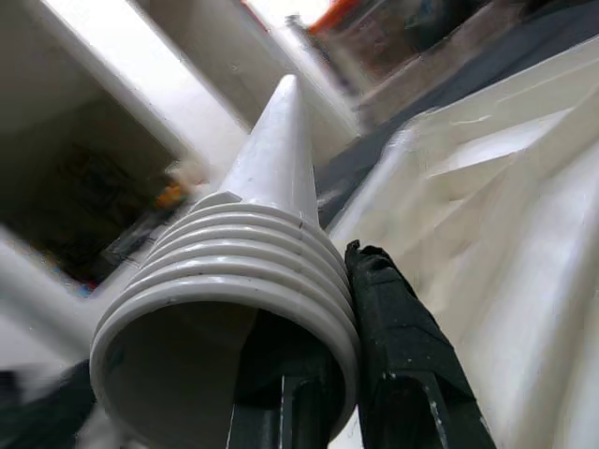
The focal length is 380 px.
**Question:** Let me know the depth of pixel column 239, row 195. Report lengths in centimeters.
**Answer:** Around 9.2 cm.

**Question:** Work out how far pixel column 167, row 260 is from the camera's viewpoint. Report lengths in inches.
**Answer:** Depth: 2.5 in.

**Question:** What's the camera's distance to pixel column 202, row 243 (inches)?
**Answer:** 2.6 in from the camera.

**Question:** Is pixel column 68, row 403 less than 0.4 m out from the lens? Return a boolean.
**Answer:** True

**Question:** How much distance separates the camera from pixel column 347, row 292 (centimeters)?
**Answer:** That's 7.4 cm.

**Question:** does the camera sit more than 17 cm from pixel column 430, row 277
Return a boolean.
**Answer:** True

